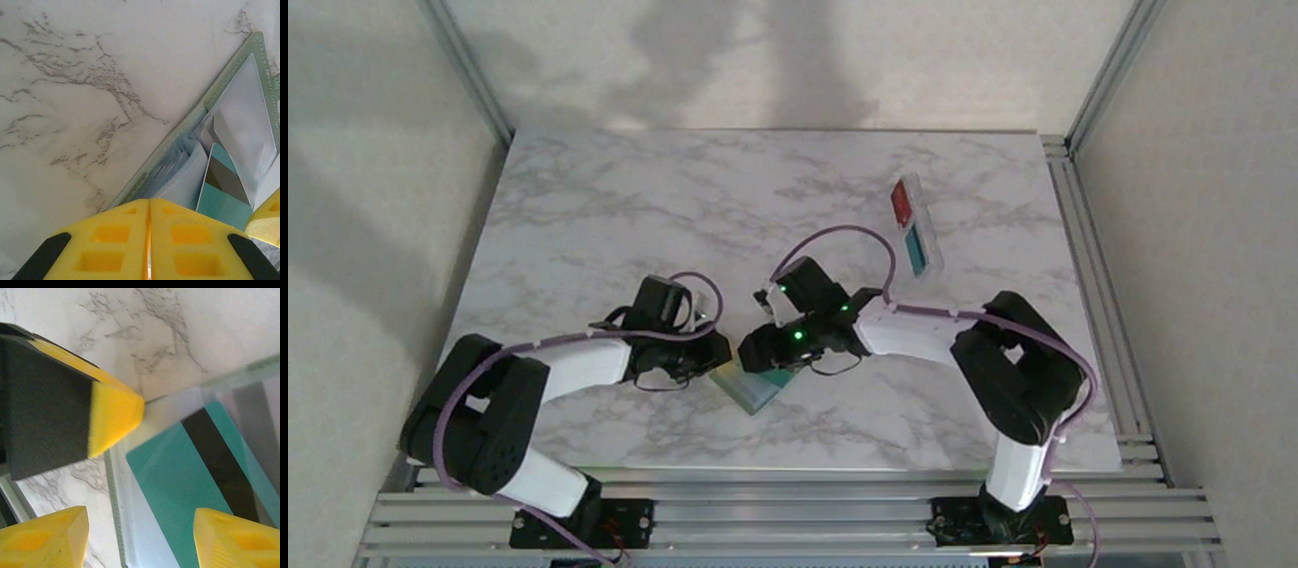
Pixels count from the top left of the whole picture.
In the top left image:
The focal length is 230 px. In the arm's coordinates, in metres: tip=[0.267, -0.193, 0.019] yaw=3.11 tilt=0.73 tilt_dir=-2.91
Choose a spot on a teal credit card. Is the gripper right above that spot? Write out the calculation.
Teal credit card: at (225, 187)
Spot straight below the gripper: (136, 201)
Gap right in the picture ~ 0.049 m
Gap up in the picture ~ -0.004 m
Picture right, in the arm's axes = (cos(yaw), sin(yaw)) = (cos(3.11), sin(3.11)) = (-1.000, 0.032)
Picture up, in the arm's axes = (-sin(yaw), cos(yaw)) = (-0.032, -1.000)
Move = gap right * picture right + gap up * picture up = 0.049 * (-1.000, 0.032) + (-0.004) * (-0.032, -1.000) = (-0.049, 0.006) m
Target = tip + move = (0.267, -0.193) + (-0.049, 0.006) = (0.218, -0.187) m
Distance to move = sqrt((-0.049)**2 + 0.006**2) = 0.049 m
Lined up (within 0.02 m)? 0.049 >= 0.02, so no
